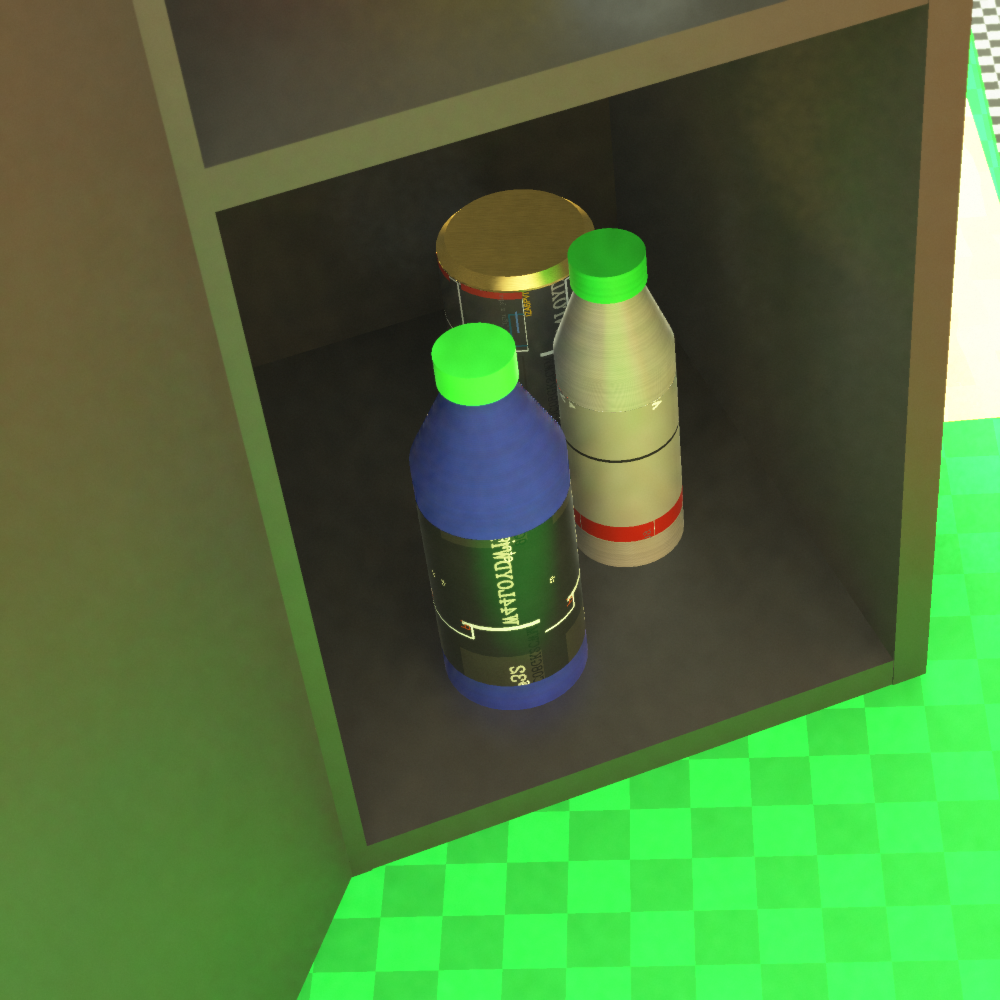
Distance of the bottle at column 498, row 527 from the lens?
77.1 cm
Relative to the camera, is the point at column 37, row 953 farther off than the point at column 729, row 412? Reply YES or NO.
NO
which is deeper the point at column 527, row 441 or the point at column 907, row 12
The point at column 527, row 441
